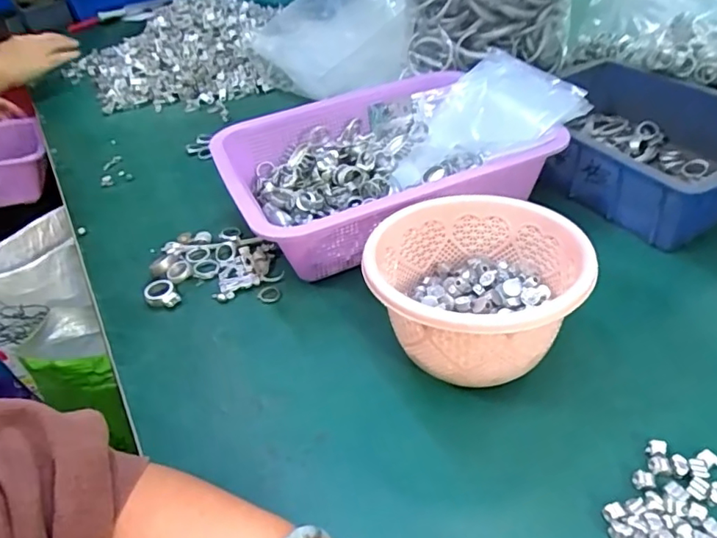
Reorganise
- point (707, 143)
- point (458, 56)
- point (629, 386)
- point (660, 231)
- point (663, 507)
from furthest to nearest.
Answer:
point (458, 56) → point (707, 143) → point (660, 231) → point (629, 386) → point (663, 507)

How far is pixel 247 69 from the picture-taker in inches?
34.16

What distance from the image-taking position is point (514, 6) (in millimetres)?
610

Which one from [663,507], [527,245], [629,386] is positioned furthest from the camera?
[527,245]

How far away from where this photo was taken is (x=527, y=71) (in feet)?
1.820

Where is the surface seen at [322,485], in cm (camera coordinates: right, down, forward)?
(-2.3, 13.8, 34.9)

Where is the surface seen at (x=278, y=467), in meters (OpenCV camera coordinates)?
(-0.053, 0.131, 0.359)

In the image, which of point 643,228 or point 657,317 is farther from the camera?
point 643,228

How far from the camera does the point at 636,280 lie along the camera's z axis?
465 millimetres

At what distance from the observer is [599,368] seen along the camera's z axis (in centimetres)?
39.2

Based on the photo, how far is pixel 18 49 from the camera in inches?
34.99

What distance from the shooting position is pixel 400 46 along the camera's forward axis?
0.729m

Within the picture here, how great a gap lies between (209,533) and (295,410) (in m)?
0.132

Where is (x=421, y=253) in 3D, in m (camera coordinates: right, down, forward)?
(0.050, -0.012, 0.434)

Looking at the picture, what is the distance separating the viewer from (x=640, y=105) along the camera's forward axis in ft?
1.989

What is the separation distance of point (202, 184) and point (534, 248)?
0.372m

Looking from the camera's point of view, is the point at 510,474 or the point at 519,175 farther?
the point at 519,175

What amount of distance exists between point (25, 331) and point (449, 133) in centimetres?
58.9

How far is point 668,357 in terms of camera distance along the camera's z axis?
1.280 feet

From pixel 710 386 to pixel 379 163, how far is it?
13.87 inches

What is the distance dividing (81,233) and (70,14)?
754 mm

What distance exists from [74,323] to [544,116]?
576mm

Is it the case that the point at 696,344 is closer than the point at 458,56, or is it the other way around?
the point at 696,344
